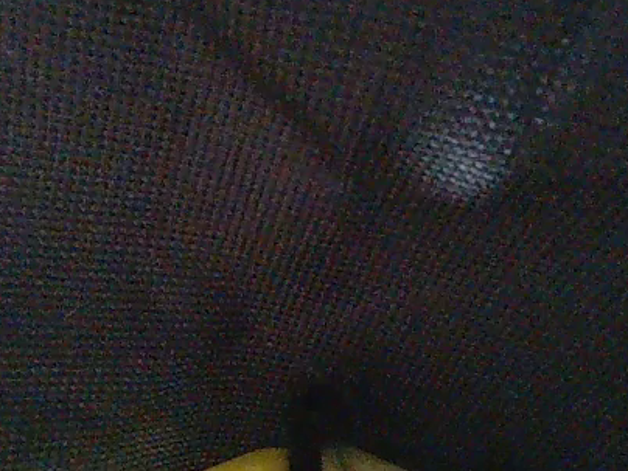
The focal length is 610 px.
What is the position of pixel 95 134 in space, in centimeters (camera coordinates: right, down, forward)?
(-3.1, -1.4, 8.7)

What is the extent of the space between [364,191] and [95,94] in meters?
0.041

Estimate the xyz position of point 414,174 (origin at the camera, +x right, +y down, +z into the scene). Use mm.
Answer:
(15, -9, 89)

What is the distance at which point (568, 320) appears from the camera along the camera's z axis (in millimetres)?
96

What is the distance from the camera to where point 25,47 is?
8.2cm

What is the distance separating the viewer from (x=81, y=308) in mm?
92

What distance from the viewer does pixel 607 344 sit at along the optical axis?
0.096 metres

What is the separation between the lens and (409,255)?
0.307 feet

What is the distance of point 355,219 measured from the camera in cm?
9.1

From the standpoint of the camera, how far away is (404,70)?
8.4 centimetres

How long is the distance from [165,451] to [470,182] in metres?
0.065

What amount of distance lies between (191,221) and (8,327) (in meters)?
0.032

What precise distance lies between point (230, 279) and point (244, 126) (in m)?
0.024

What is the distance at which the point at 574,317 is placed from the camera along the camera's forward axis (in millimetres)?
96

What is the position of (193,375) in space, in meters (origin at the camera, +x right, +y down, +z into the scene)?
(-0.020, 0.023, 0.098)

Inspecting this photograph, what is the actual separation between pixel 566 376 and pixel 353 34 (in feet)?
0.203

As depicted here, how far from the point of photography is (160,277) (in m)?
0.093

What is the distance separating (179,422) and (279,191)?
0.138 ft
